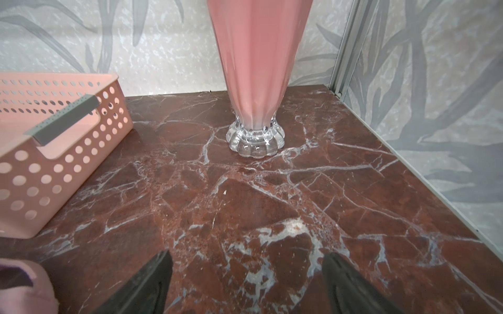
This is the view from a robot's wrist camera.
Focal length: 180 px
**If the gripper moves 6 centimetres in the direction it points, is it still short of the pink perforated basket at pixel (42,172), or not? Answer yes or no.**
yes

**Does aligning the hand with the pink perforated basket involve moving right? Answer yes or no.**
no

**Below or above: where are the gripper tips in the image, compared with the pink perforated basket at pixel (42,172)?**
below

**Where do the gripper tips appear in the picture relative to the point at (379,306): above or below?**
above

